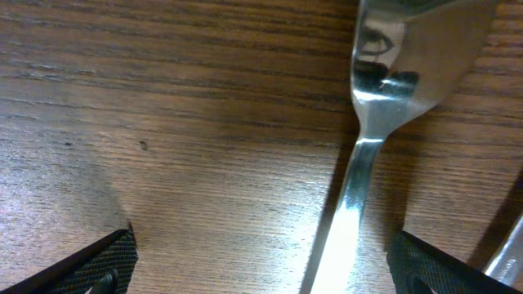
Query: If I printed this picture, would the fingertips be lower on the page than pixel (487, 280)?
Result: no
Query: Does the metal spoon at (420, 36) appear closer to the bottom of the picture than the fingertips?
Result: no
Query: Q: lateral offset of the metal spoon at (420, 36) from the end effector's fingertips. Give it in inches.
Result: right 1.6
